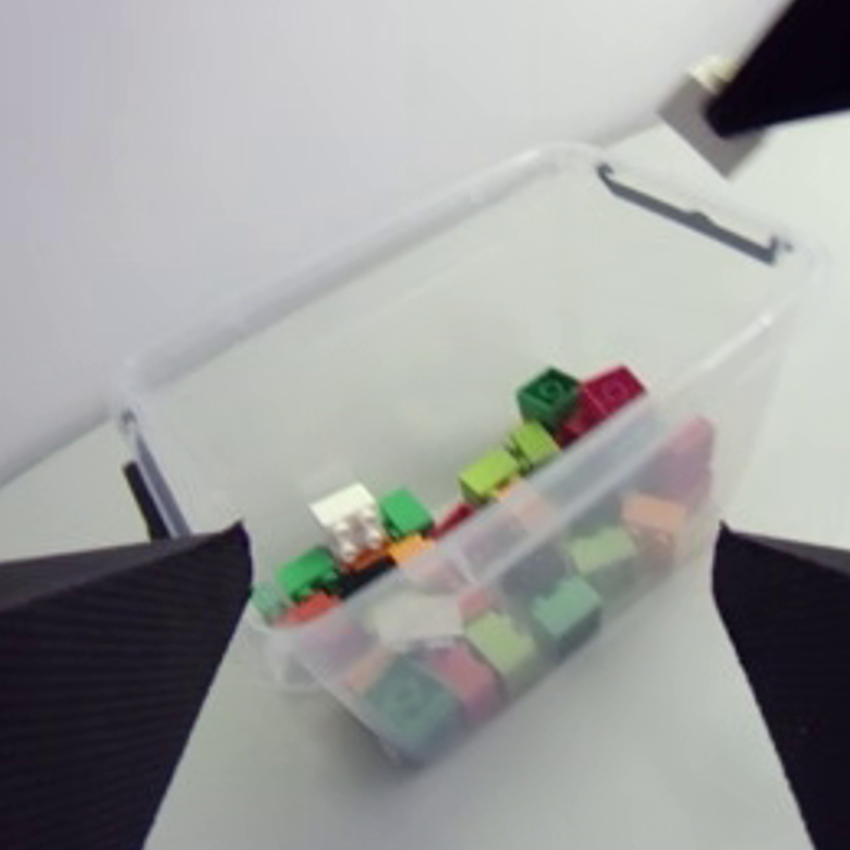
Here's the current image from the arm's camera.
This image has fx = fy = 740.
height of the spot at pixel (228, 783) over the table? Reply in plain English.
The spot at pixel (228, 783) is 0.0cm above the table.

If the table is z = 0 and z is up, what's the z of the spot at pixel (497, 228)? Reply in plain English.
The spot at pixel (497, 228) is 14.8cm above the table.

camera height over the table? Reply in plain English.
The camera is 35.1cm above the table.

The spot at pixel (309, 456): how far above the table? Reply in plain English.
Relative to the table, the height of the spot at pixel (309, 456) is 8.2cm.

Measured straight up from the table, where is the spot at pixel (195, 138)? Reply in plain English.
Measured up from the table, the spot at pixel (195, 138) is at 17.9cm.

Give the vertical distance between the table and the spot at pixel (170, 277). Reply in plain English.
The spot at pixel (170, 277) is 8.0cm above the table.

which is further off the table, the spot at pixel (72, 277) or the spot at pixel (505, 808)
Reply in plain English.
Of the spot at pixel (72, 277) and the spot at pixel (505, 808), the spot at pixel (72, 277) is higher.

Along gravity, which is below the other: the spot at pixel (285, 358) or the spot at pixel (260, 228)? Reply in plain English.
The one that's lower is the spot at pixel (260, 228).

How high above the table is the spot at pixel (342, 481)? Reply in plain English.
Measured up from the table, the spot at pixel (342, 481) is at 5.5cm.

